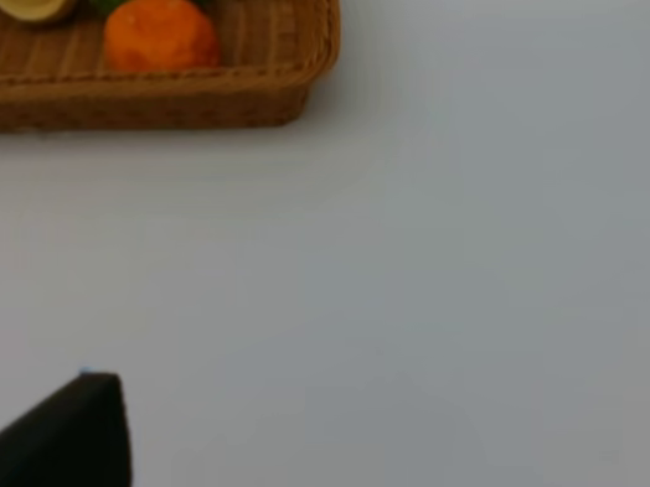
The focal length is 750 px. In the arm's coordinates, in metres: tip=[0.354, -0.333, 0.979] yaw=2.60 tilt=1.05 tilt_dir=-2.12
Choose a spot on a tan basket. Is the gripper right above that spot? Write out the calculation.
Tan basket: pixel (150, 108)
Going straight down, the gripper lands: below the image
Offset right in the image ≈ -0.156 m
Offset up in the image ≈ 0.312 m
Image right, in the arm's axes = (cos(yaw), sin(yaw)) = (cos(2.60), sin(2.60)) = (-0.857, 0.516)
Image up, in the arm's axes = (-sin(yaw), cos(yaw)) = (-0.516, -0.857)
Move = offset right * image right + offset up * image up = -0.156 * (-0.857, 0.516) + 0.312 * (-0.516, -0.857) = (-0.027, -0.348) m
Goal = tip + move = (0.354, -0.333) + (-0.027, -0.348) = (0.327, -0.681) m
Distance to move = sqrt((-0.027)^2 + (-0.348)^2) = 0.349 m
Lined up (within 0.02 m)? 0.349 >= 0.02, so no
